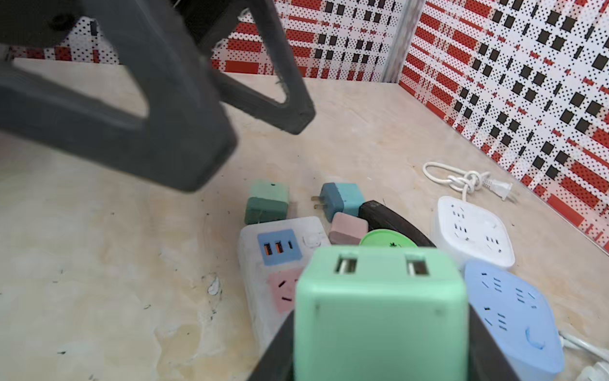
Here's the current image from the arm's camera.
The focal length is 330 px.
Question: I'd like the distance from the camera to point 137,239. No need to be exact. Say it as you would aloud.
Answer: thirteen inches

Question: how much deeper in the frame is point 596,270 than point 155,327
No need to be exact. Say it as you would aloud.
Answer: five inches

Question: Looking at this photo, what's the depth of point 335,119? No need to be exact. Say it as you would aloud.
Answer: twenty-three inches

